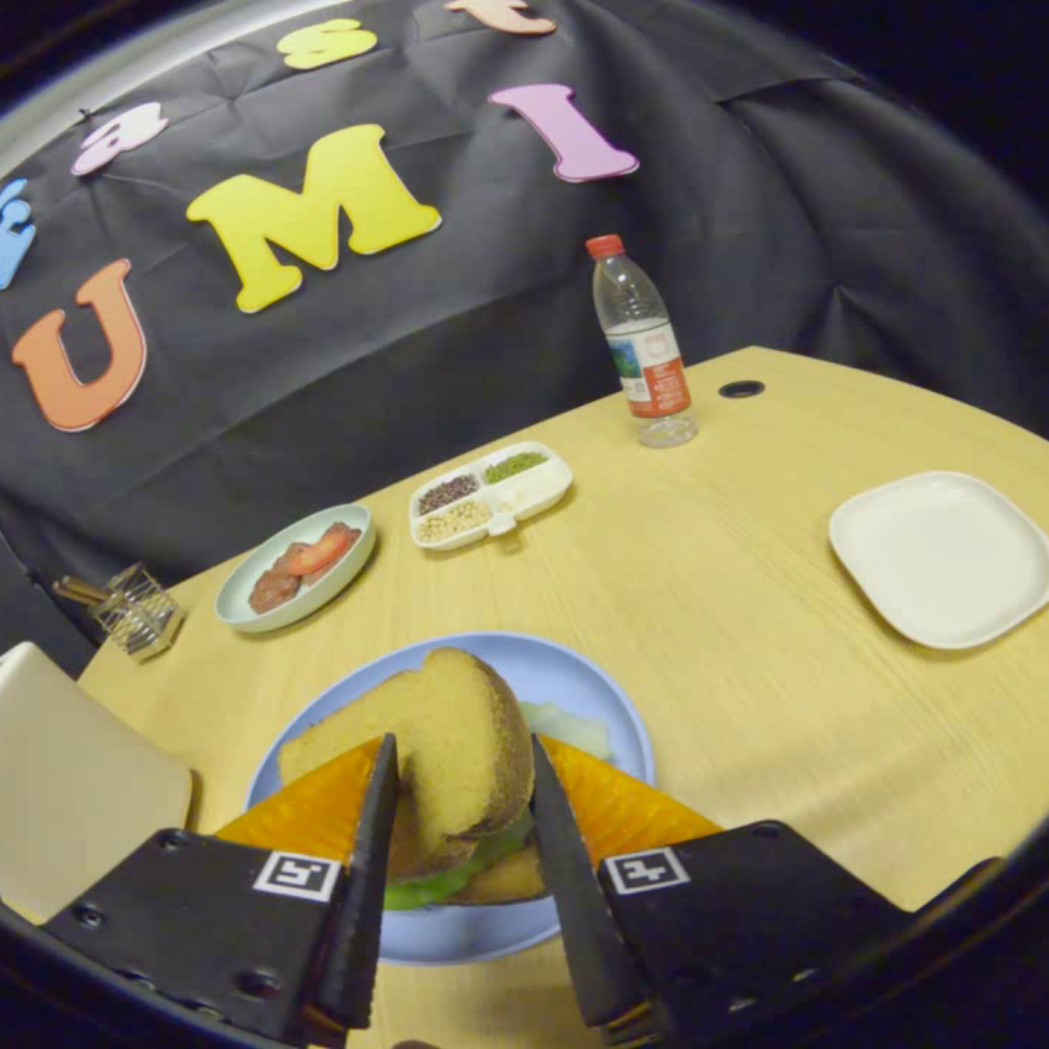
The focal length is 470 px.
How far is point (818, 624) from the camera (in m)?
0.183
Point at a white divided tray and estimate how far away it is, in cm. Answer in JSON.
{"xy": [526, 493], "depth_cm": 42.9}
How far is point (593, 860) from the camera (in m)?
0.068
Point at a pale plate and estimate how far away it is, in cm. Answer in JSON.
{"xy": [248, 621], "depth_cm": 38.6}
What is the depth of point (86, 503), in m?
0.655
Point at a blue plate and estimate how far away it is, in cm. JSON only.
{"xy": [566, 689], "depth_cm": 20.2}
